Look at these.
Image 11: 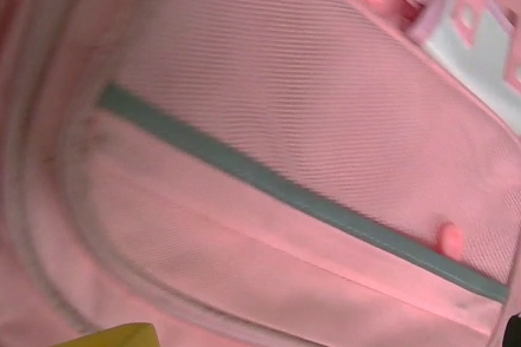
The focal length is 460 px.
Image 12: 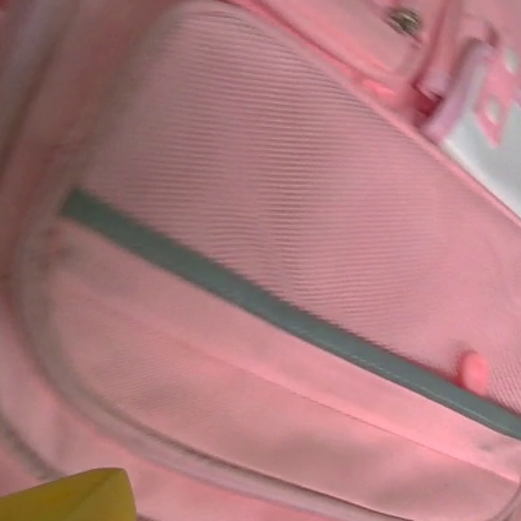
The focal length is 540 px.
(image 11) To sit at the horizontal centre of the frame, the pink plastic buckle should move left.
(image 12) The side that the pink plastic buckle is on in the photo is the right.
